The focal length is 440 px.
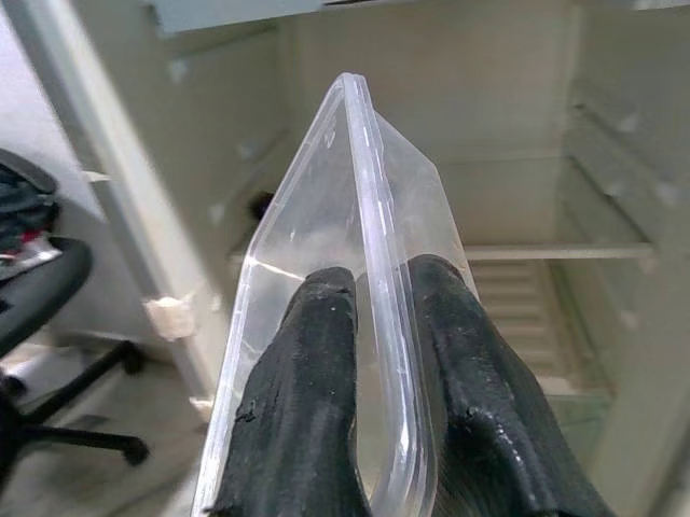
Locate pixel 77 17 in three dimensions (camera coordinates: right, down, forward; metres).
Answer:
(-0.165, -0.146, 0.266)

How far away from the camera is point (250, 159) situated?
0.475 metres

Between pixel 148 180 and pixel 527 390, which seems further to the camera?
pixel 148 180

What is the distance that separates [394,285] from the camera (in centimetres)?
8.3

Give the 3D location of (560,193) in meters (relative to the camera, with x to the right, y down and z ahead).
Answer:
(0.276, -0.079, 0.558)

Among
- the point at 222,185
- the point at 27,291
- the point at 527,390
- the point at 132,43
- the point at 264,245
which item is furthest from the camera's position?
the point at 27,291

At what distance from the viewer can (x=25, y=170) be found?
0.861m

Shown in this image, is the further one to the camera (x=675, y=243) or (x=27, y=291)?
(x=27, y=291)

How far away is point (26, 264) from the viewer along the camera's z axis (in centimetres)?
82.1

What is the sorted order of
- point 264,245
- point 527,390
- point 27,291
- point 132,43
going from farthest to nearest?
point 27,291
point 132,43
point 264,245
point 527,390

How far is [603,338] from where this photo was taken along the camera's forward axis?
45.3cm

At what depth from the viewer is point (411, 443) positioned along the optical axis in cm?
6.7

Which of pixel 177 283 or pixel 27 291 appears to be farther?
pixel 27 291

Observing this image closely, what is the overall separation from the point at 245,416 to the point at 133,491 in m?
1.037

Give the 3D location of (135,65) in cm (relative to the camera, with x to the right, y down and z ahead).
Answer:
(-15.1, -13.6, 31.1)

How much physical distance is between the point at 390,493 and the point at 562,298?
1.748 ft

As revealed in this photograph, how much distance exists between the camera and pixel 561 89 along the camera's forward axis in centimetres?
51.5

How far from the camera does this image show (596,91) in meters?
0.452

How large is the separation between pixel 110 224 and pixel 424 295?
0.296 m

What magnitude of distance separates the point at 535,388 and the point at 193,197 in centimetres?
36.3

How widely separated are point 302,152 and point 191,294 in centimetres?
25.8

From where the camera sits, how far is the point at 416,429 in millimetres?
67

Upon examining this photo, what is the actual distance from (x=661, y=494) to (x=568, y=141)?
37.4 cm
